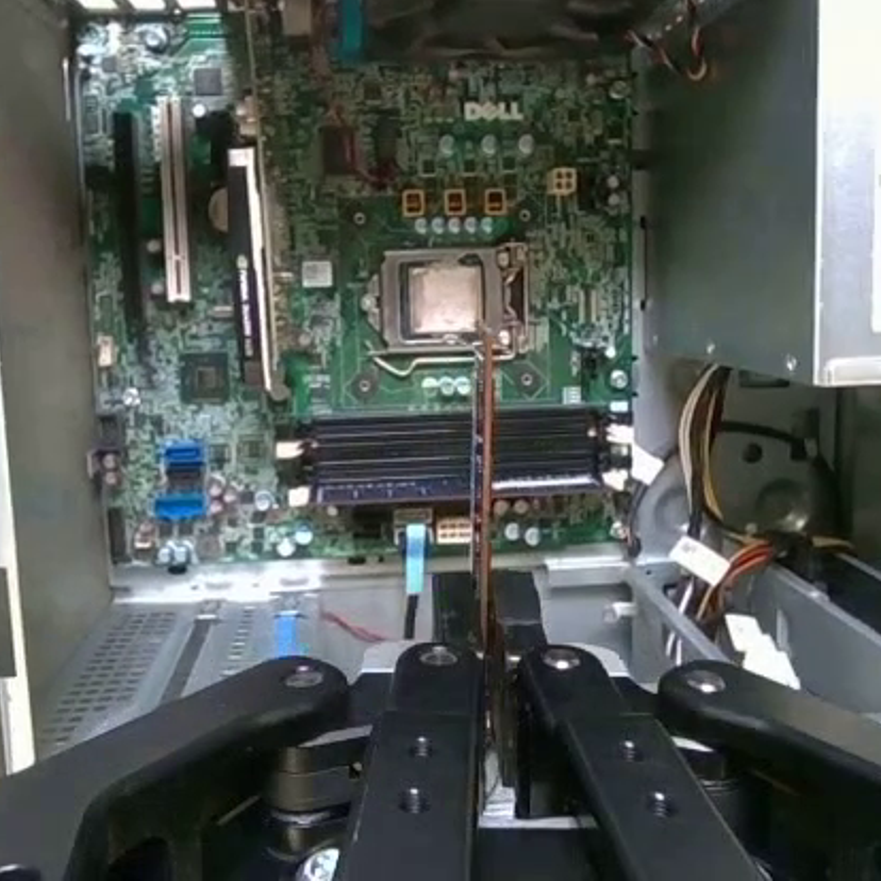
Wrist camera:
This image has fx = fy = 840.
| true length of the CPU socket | 0.070 meters |
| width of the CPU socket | 0.045 meters |
